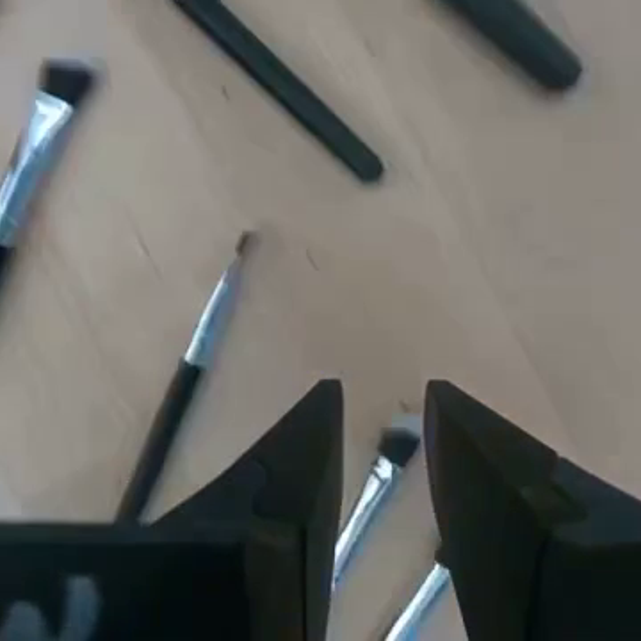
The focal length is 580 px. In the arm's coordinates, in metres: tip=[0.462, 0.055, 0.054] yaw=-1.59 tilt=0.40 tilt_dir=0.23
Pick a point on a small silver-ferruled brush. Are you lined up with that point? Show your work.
Small silver-ferruled brush: at (387, 453)
Spot straight below the gripper: (391, 397)
Error right in the picture ≈ -0.001 m
Error up in the picture ≈ -0.014 m
Picture right, in the arm's axes = (cos(yaw), sin(yaw)) = (cos(-1.59), sin(-1.59)) = (-0.019, -1.000)
Picture up, in the arm's axes = (-sin(yaw), cos(yaw)) = (1.000, -0.019)
Move = error right × picture right + error up × picture up = -0.001 × (-0.019, -1.000) + (-0.014) × (1.000, -0.019) = (-0.014, 0.001) m
Goal = tip + move = (0.462, 0.055) + (-0.014, 0.001) = (0.448, 0.056) m
Length of the move = √((-0.014)² + 0.001²) = 0.014 m
Lined up (within 0.02 m)? 0.014 < 0.02, so yes
